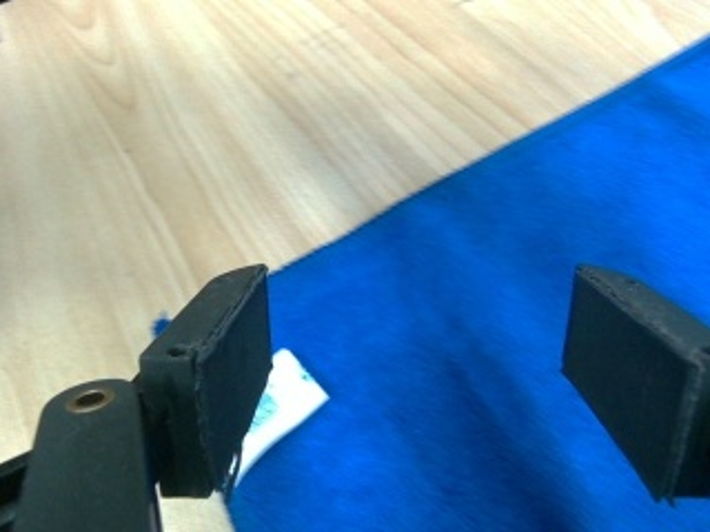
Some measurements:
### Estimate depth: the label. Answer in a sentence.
That's 14.2 cm.

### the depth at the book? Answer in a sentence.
I can't find the book in this picture.

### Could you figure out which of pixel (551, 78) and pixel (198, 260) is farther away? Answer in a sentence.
Pixel (551, 78) is further.

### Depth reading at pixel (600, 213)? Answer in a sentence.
It's roughly 16.8 cm from the lens.

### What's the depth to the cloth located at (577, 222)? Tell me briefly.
16.7 cm, roughly.

